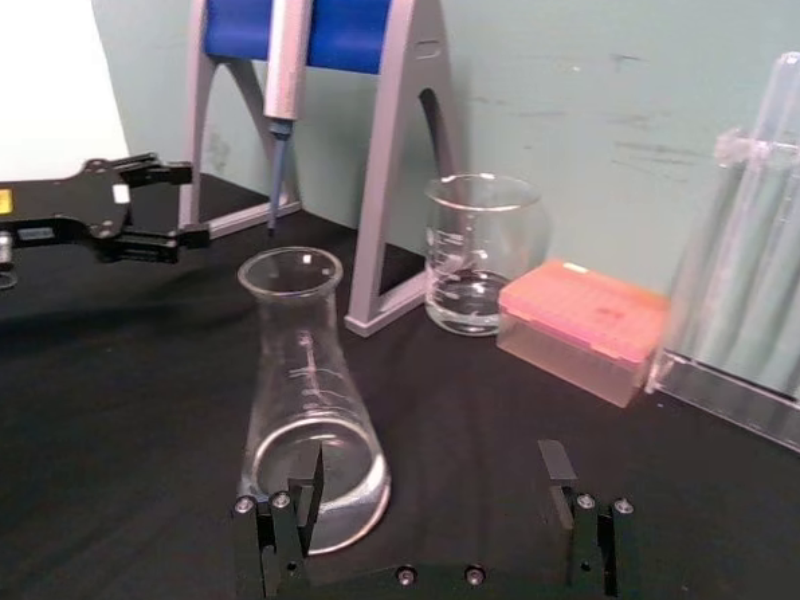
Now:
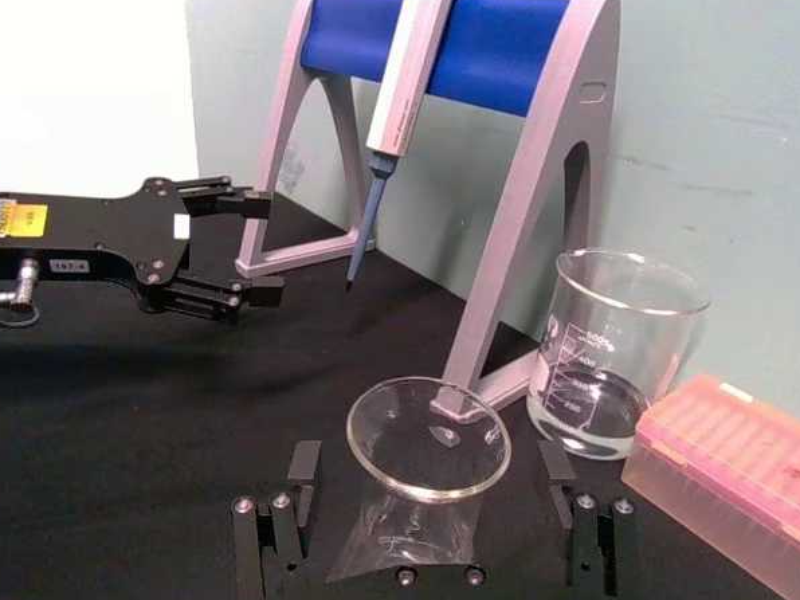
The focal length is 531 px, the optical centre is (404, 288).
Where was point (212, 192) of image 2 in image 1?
[142, 166]
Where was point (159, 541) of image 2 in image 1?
[142, 428]
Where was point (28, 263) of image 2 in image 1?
[3, 234]
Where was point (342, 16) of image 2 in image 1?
[233, 8]
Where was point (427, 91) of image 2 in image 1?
[307, 64]
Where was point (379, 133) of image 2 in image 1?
[273, 102]
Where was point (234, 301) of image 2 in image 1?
[172, 243]
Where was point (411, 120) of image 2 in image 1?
[297, 88]
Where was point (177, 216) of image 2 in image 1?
[116, 186]
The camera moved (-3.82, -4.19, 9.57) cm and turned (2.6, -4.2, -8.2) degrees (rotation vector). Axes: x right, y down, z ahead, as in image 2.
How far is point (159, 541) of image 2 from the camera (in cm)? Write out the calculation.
Match in image 1: (142, 428)
Lens distortion: small
Without the rotation = (142, 428) rotated by (-2.6, 4.2, 8.2) degrees = (168, 413)
Disparity in y = 413 - 541 = -128 px
Pixels from centre = 413 - 288 = 125 px
Depth = (focal length × move down - pixels from centre × move ahead) / disparity = (531 × (-4.19) - 125 × 9.57) / (-128) = (-2224.89 - 1196.25) / (-128) = -3421.14 / (-128) = 26.7 cm
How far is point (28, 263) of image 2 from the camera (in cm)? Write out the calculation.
Match in image 1: (3, 234)
Lens distortion: small
Without the rotation = (3, 234) rotated by (-2.6, 4.2, 8.2) degrees = (72, 209)
Disparity in y = 209 - 263 = -54 px
Pixels from centre = 209 - 288 = -79 px
Depth = (focal length × move down - pixels from centre × move ahead) / disparity = (531 × (-4.19) - (-79) × 9.57) / (-54) = (-2224.89 - (-756.03)) / (-54) = -1468.86 / (-54) = 27.2 cm
